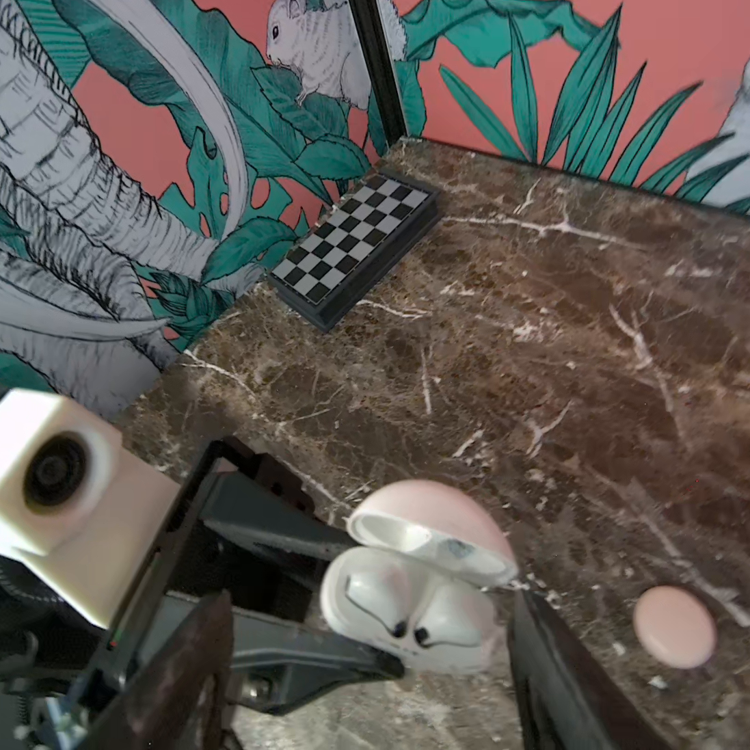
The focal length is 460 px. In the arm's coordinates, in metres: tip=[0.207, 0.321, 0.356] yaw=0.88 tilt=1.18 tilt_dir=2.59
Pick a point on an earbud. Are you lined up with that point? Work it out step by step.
Earbud: at (456, 620)
Going straight down, the gripper lands at: (401, 646)
Gap right in the image: about 0.015 m
Gap up in the image: about 0.005 m
Image right, in the arm's axes = (cos(yaw), sin(yaw)) = (cos(0.88), sin(0.88)) = (0.637, 0.771)
Image up, in the arm's axes = (-sin(yaw), cos(yaw)) = (-0.771, 0.637)
Move = gap right * image right + gap up * image up = 0.015 * (0.637, 0.771) + 0.005 * (-0.771, 0.637) = (0.006, 0.015) m
Target = tip + move = (0.207, 0.321) + (0.006, 0.015) = (0.213, 0.336) m
Length of the move = sqrt(0.006^2 + 0.015^2) = 0.016 m
Lined up (within 0.02 m)? 0.016 < 0.02, so yes
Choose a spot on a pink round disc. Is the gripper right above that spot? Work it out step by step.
Pink round disc: at (670, 620)
Going straight down, the gripper lands at: (401, 646)
Gap right in the image: about 0.132 m
Gap up in the image: about 0.051 m
Image right, in the arm's axes = (cos(yaw), sin(yaw)) = (cos(0.88), sin(0.88)) = (0.637, 0.771)
Image up, in the arm's axes = (-sin(yaw), cos(yaw)) = (-0.771, 0.637)
Move = gap right * image right + gap up * image up = 0.132 * (0.637, 0.771) + 0.051 * (-0.771, 0.637) = (0.045, 0.134) m
Target = tip + move = (0.207, 0.321) + (0.045, 0.134) = (0.252, 0.455) m
Length of the move = sqrt(0.045^2 + 0.134^2) = 0.141 m
Lined up (within 0.02 m)? 0.141 >= 0.02, so no
